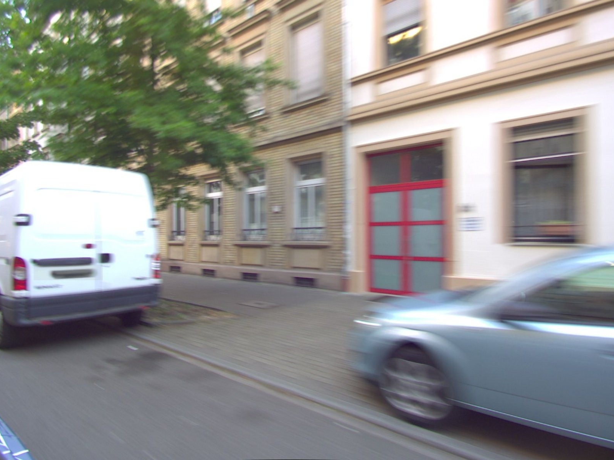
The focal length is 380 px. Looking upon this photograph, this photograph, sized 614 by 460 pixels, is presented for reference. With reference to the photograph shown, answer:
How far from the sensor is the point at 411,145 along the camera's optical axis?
323 inches

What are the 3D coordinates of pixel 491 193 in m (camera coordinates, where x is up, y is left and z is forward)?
(0.66, -3.40, 7.22)

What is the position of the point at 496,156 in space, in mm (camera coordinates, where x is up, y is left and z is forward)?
(1314, -3468, 7146)

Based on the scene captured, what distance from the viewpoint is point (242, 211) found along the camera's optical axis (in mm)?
11826

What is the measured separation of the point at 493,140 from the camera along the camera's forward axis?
7.18 m

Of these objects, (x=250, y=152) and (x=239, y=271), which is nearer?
(x=250, y=152)

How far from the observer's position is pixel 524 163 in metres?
7.10

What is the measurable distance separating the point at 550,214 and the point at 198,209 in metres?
8.33

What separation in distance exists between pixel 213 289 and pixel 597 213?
338 inches

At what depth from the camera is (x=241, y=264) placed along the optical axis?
11593mm

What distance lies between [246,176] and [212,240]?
2.61 meters

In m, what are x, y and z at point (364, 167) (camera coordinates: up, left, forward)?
(1.43, -1.34, 9.02)

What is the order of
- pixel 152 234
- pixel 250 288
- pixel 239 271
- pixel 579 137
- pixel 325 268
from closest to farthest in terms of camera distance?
pixel 152 234 < pixel 579 137 < pixel 325 268 < pixel 250 288 < pixel 239 271

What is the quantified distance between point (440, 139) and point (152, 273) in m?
5.96

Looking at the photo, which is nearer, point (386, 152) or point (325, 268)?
point (386, 152)

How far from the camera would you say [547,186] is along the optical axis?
7340 mm

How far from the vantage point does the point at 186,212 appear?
10423 millimetres

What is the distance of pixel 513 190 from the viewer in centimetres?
715

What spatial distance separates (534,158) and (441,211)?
1870 millimetres

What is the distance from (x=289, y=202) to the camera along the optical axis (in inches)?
412

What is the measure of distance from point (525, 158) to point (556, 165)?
52cm

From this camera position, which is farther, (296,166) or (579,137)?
(296,166)

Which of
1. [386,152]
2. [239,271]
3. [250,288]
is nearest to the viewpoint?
[386,152]
